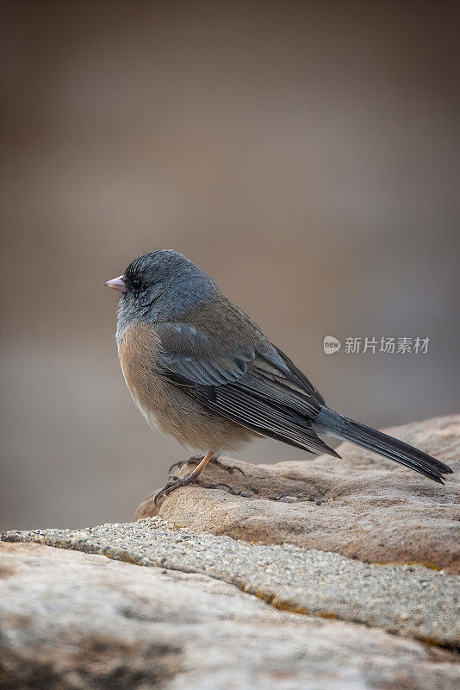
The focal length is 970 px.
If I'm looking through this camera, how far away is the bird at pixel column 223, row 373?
35.0 cm
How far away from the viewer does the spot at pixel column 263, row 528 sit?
29.5 cm
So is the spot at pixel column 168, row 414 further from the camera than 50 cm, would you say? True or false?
false
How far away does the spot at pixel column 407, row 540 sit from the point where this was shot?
28.1 cm
